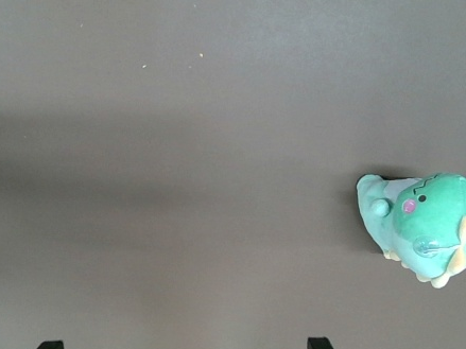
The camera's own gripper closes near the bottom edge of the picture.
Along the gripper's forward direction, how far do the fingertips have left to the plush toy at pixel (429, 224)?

0.29 m

